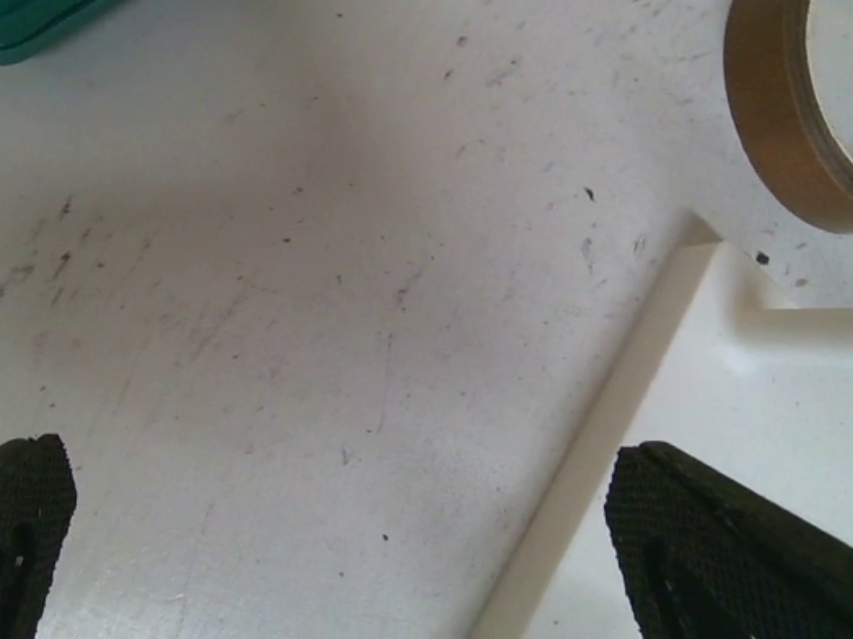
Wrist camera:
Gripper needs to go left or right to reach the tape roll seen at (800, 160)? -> right
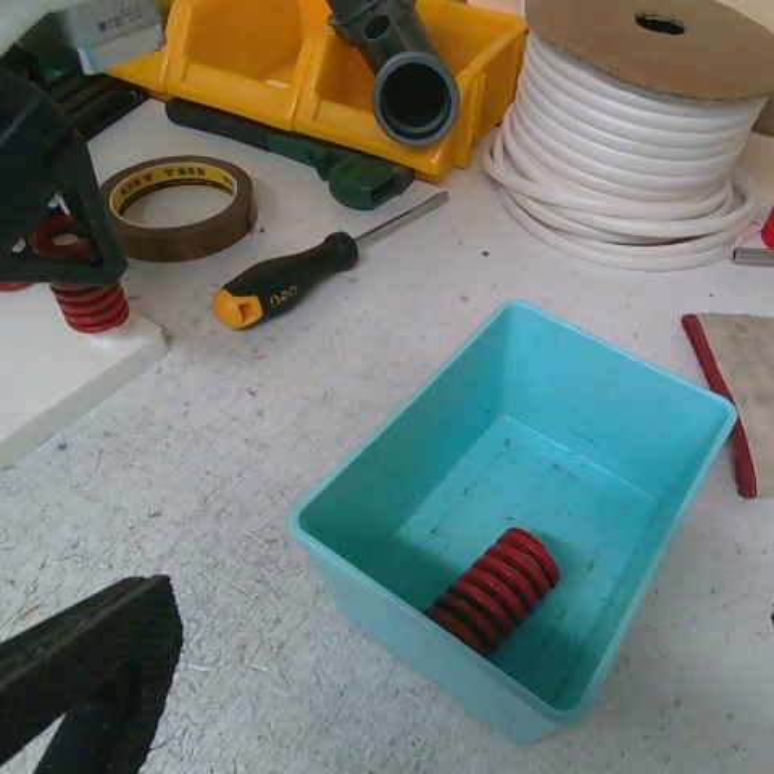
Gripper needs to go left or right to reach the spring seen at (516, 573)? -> right
